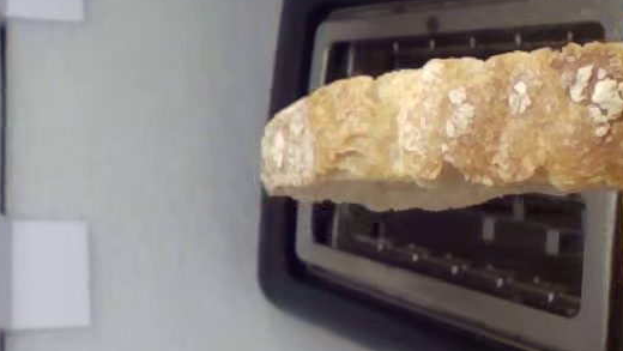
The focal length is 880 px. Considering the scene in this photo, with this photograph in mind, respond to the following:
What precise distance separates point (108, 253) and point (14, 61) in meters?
0.165

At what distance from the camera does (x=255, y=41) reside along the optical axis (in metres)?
0.773

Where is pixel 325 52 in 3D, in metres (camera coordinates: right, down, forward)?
(0.011, -0.083, 0.614)

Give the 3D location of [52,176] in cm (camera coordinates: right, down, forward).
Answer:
(-19.3, 0.2, 65.7)

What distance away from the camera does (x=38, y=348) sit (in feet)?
2.045

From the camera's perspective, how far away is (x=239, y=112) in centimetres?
74.8

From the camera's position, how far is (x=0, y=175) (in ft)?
2.090

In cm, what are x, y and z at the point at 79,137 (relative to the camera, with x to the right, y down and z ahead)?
(-17.7, -2.9, 67.5)

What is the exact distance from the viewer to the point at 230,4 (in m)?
0.770

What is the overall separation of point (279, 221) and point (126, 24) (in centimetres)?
20.9

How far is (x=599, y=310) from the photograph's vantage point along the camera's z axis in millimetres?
423

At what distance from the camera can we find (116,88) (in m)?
0.700

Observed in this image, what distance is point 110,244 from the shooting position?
0.667 meters

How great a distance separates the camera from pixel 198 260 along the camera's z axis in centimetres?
69.7
